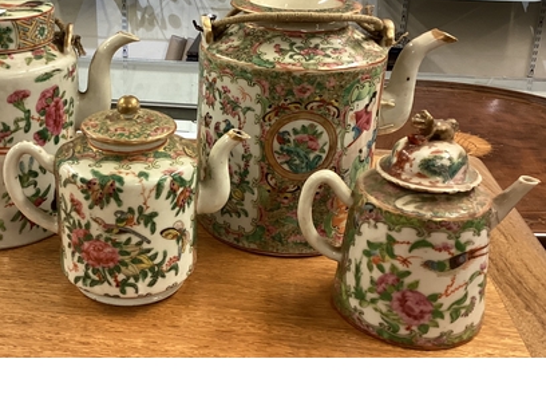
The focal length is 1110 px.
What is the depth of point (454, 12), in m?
1.112
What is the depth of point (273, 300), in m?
0.828
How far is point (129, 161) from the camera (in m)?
0.767
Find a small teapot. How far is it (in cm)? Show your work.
Location: (127, 201)
Endpoints: (71, 282), (175, 126)
Span in the image = sqrt((175 - 71)^2 + (282 - 126)^2) = 187 px
Real span ≈ 13.1 cm
Distance from the camera = focal length * real span / span in the image = 1110 * 13.1 / 187 = 77.8 cm
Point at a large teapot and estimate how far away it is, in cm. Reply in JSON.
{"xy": [299, 106], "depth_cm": 81.8}
